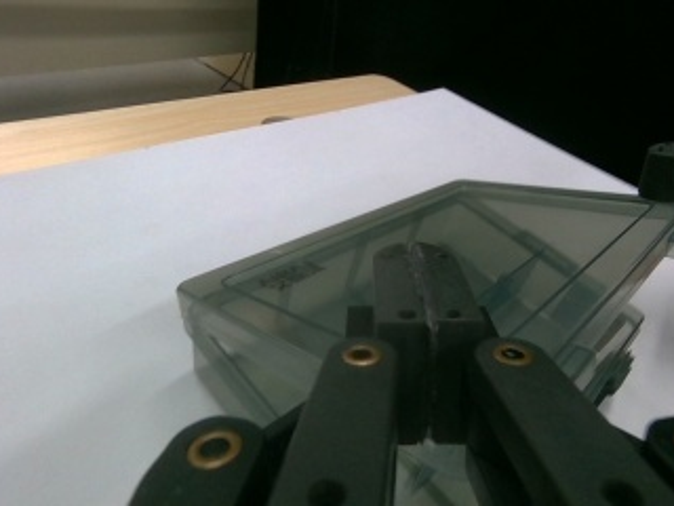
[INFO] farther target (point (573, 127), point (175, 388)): Point (573, 127)
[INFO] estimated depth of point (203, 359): 8.0 in
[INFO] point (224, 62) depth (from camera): 79.2 in
